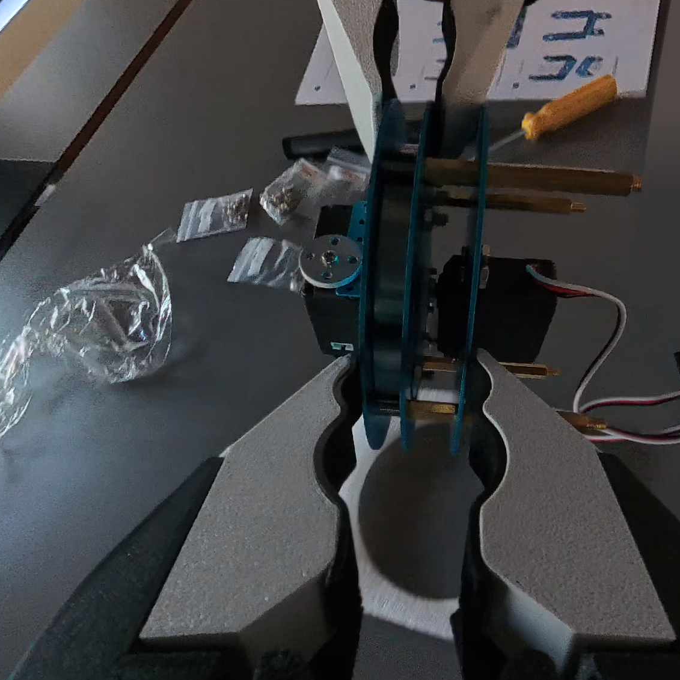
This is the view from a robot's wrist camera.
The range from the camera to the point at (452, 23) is 15.6 cm.
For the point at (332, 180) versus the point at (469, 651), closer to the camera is the point at (469, 651).
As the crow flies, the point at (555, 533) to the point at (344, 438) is 4.8 cm.
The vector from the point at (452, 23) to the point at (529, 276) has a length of 7.9 cm.
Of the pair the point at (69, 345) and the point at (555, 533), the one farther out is the point at (69, 345).
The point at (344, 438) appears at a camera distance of 10.3 cm.
